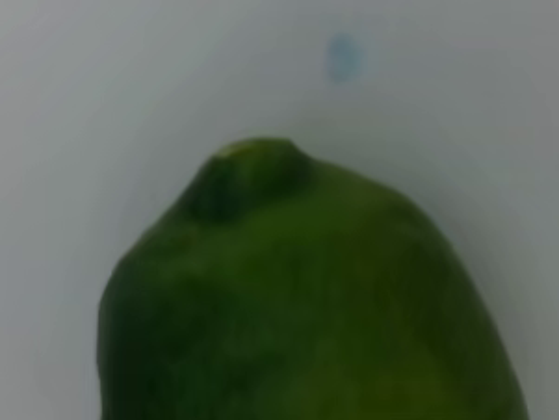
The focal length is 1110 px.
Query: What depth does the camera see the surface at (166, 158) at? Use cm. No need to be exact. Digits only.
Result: 21
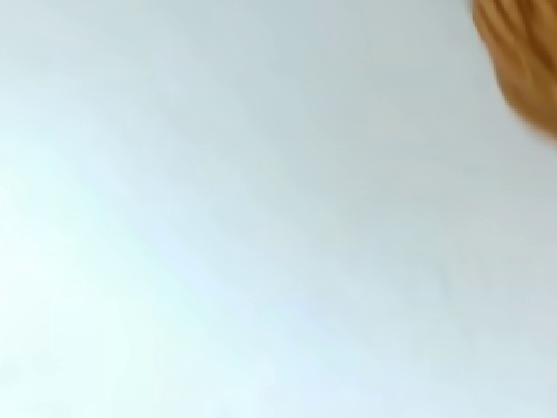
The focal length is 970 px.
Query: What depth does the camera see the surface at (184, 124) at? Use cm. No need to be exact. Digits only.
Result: 26
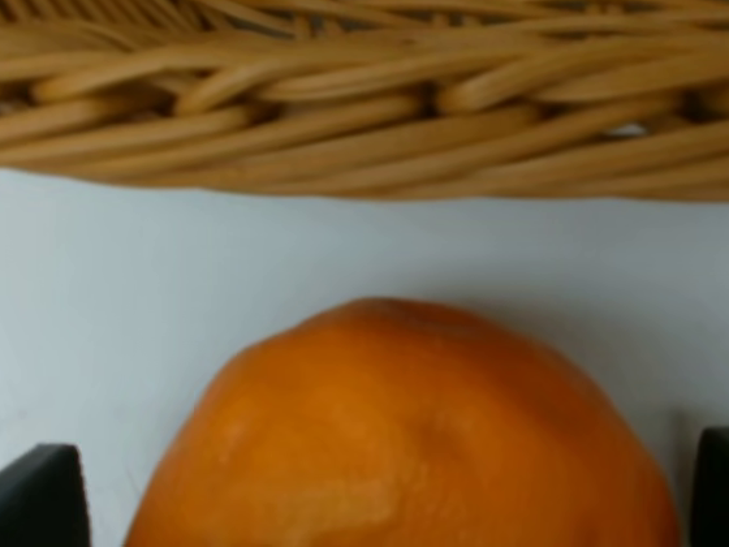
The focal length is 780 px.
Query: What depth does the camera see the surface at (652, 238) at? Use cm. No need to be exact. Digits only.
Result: 15
